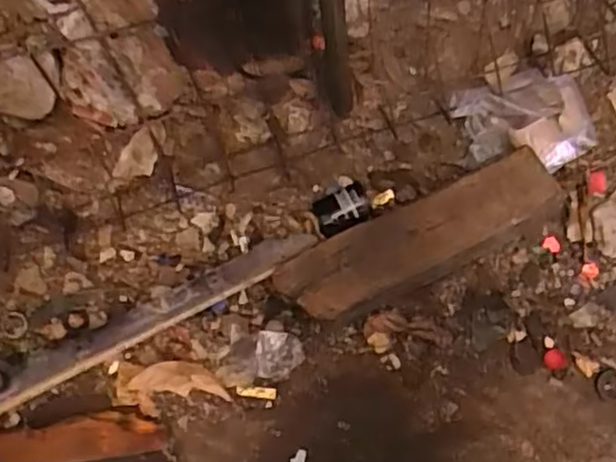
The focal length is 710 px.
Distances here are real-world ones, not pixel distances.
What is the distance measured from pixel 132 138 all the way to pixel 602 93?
2.542 ft

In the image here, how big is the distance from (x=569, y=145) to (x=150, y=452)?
79.7cm

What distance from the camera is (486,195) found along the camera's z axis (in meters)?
1.083

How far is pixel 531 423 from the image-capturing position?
3.409 ft

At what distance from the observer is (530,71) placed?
1.138 m

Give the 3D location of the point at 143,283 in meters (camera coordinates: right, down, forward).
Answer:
(-0.255, 0.081, 1.119)

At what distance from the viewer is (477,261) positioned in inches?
44.59

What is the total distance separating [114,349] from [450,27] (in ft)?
2.363

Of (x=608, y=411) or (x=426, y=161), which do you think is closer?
(x=608, y=411)

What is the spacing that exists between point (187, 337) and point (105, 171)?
0.927 ft

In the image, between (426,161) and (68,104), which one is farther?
(426,161)

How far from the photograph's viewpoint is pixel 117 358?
1110 mm

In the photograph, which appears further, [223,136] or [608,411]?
[223,136]

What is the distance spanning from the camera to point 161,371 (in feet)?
3.548

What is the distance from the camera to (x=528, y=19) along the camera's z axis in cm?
112.7

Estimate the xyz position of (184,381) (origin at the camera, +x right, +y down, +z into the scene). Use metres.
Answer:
(-0.186, 0.227, 1.078)

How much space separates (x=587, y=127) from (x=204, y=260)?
635 millimetres

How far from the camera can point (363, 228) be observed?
1.084m

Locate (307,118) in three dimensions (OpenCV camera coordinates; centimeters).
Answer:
(0.0, -17.6, 112.8)

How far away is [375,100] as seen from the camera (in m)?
1.133

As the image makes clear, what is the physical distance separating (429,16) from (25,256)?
0.729 metres
